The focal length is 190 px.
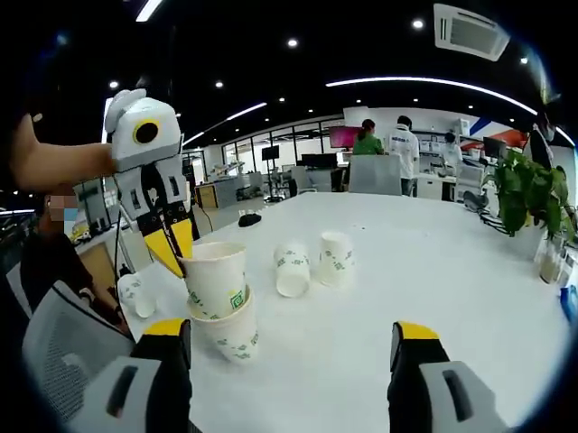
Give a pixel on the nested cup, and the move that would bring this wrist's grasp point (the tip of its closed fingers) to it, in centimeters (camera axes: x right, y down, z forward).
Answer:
[216,282], offset (-7.3, -1.3, 2.0)

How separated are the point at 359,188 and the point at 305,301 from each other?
4.911ft

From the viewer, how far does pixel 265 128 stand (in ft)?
17.227

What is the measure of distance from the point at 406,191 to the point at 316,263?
95.37 inches

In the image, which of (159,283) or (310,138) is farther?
(310,138)

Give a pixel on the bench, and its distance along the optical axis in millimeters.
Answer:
(424,271), 314 millimeters

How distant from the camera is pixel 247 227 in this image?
2.286 feet

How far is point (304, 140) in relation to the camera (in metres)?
5.337

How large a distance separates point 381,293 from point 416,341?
0.242 metres

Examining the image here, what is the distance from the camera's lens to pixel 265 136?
17.394 ft

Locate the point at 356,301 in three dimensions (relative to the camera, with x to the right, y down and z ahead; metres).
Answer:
(0.106, 0.112, 0.279)

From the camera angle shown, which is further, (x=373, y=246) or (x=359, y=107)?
(x=359, y=107)

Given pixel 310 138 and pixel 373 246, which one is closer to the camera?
pixel 373 246

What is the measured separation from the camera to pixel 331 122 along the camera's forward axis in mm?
4992

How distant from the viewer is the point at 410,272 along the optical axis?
321 millimetres

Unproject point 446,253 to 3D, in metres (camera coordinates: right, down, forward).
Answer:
(0.386, 0.054, 0.349)

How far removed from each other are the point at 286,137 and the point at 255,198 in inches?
85.01

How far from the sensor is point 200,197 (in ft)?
16.309

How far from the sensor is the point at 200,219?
401.5 centimetres
